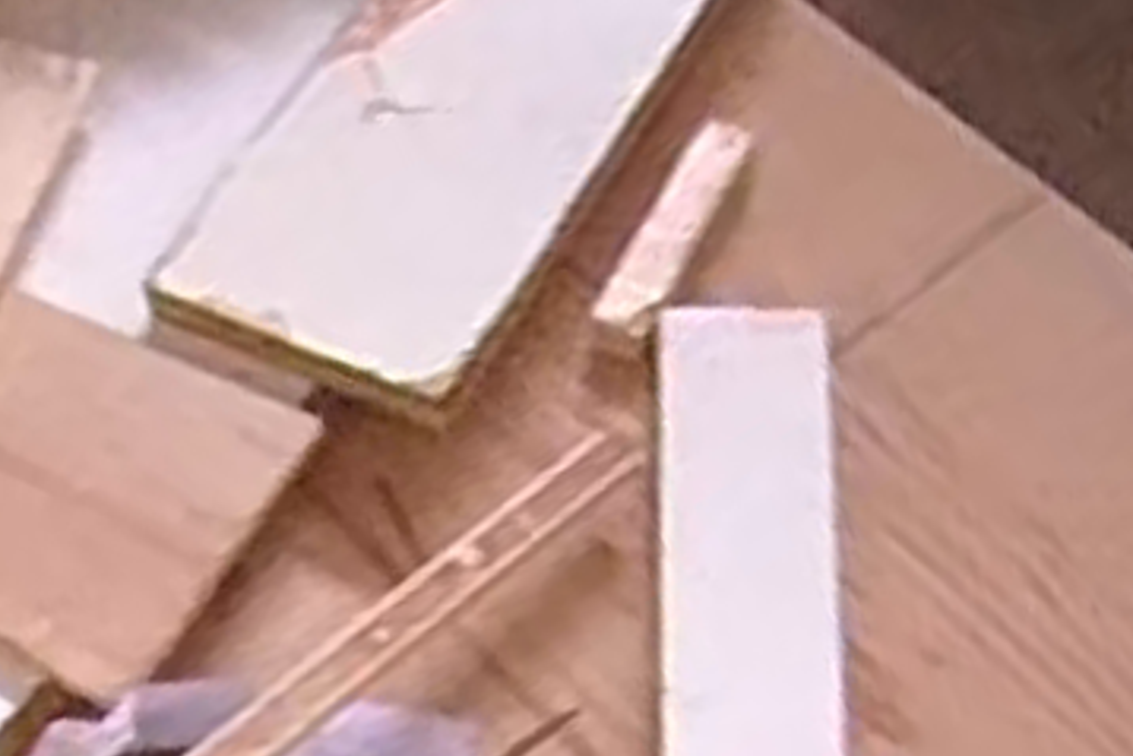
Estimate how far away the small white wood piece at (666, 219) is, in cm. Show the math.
Opposite edges: (734, 123), (611, 337)
True size ≈ 8.9 cm
Size in pixels = √((734 − 611)² + (337 − 123)²) = 247 px
Focal length ≈ 2290 px
Depth = focal length × true size ÷ size in pixels = 2290 × 8.9 ÷ 247 = 82.5 cm
